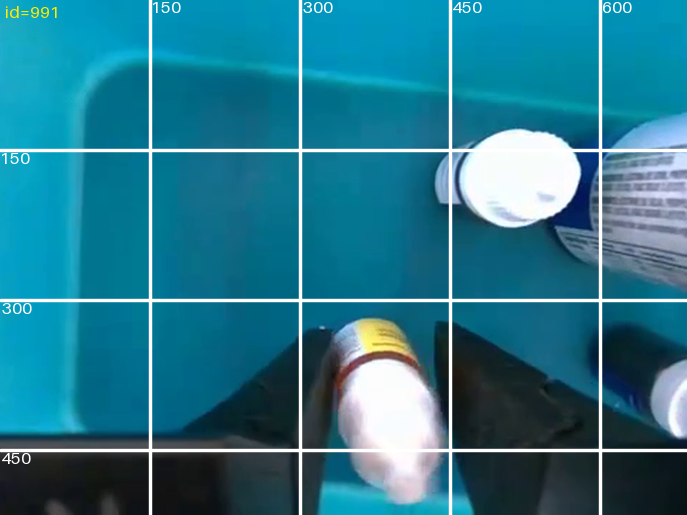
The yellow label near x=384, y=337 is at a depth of 96 mm.
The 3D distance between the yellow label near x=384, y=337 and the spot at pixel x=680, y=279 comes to 54 mm.
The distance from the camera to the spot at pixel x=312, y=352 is 84 mm.
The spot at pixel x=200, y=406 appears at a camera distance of 124 mm.
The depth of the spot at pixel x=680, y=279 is 78 mm.
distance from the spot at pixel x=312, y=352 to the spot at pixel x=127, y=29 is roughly 88 mm
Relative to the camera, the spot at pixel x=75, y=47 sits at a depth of 107 mm.
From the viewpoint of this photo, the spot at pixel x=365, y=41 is 110 mm away.
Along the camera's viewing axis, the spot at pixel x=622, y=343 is 115 mm out.
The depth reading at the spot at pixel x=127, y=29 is 109 mm.
